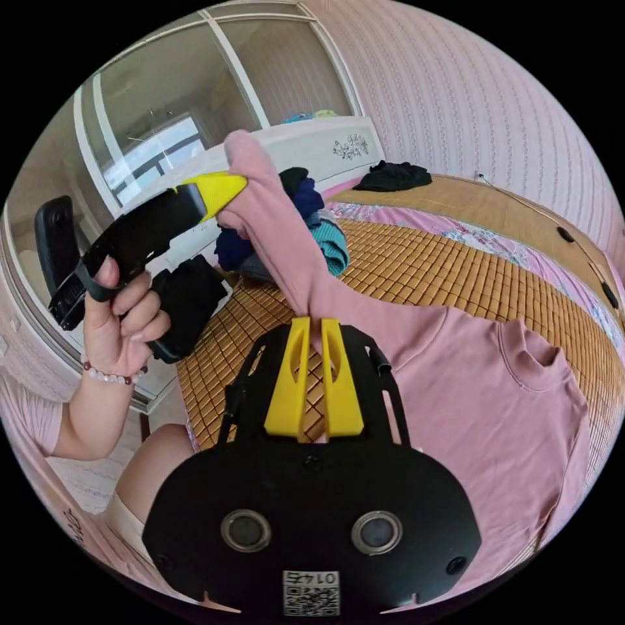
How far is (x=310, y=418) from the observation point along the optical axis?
0.285 meters

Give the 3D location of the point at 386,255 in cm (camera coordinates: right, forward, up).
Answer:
(22.7, 52.0, 19.7)

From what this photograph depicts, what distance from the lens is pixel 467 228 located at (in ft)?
1.656

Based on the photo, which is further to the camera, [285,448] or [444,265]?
[444,265]

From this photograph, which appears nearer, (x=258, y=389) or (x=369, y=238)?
(x=258, y=389)

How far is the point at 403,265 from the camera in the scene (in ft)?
1.537

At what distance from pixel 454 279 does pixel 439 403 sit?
328 mm

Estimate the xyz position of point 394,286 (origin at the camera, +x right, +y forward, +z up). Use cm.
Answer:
(20.7, 43.1, 8.4)

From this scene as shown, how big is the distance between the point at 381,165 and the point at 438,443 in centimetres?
175.6

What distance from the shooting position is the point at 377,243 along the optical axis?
572 mm

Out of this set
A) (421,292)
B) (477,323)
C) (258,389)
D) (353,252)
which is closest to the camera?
(258,389)

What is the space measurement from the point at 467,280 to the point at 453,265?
71mm

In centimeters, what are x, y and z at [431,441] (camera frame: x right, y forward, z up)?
(18.2, 20.6, -18.6)

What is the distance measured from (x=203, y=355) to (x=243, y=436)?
1.712 feet

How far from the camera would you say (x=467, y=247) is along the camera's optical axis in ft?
1.458

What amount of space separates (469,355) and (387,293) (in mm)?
235

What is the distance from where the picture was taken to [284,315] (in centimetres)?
46.5

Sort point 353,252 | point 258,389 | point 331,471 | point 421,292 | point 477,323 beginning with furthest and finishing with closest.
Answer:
point 353,252, point 421,292, point 477,323, point 258,389, point 331,471

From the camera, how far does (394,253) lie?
0.516 m

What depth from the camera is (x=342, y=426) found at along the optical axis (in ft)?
0.195

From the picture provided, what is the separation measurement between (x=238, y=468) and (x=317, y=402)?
27.7 centimetres

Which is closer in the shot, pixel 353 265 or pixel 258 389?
pixel 258 389

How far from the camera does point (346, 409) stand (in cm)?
6.5
